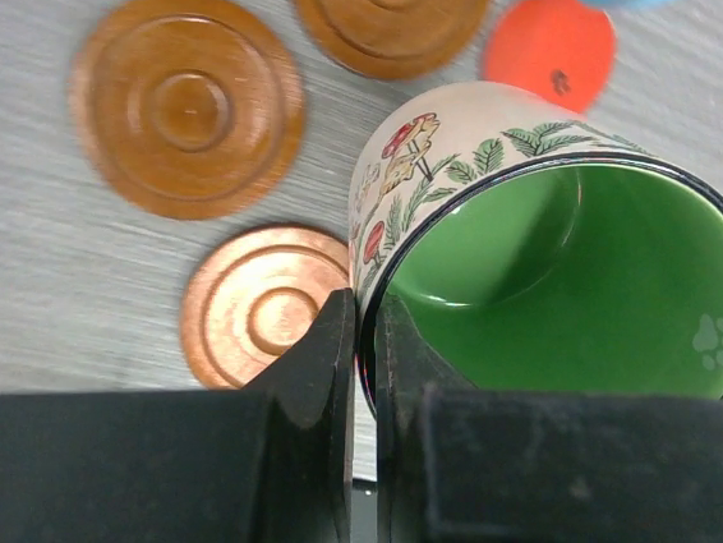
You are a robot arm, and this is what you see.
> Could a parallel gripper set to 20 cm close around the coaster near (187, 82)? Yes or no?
yes
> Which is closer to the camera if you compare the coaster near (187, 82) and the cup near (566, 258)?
the cup
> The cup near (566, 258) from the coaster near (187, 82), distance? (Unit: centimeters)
19.2 cm
